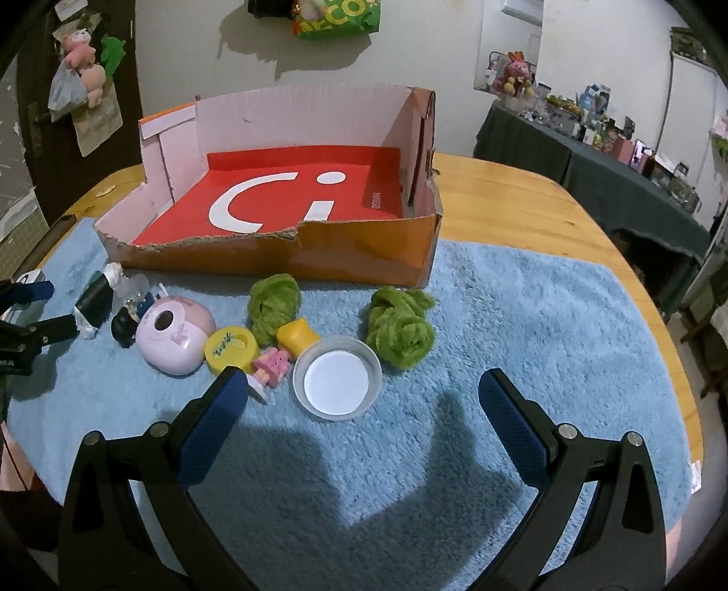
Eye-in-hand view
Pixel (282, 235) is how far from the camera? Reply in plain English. In camera coordinates, pixel (282, 235) has a depth of 0.132 metres.
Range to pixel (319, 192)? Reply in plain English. Pixel (319, 192) is at a depth of 0.262 metres.
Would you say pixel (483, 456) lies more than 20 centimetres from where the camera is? no
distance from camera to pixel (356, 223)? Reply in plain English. The camera sees pixel (356, 223) at a depth of 0.133 metres.
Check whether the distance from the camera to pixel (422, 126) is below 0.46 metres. yes
